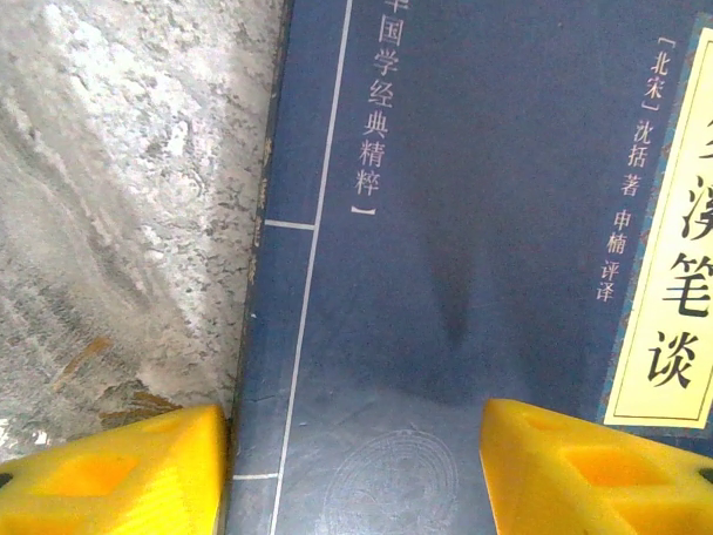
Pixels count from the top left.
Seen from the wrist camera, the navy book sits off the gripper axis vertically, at 1.4 inches up.
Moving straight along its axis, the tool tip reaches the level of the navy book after 0.6 inches.
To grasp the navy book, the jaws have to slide right.
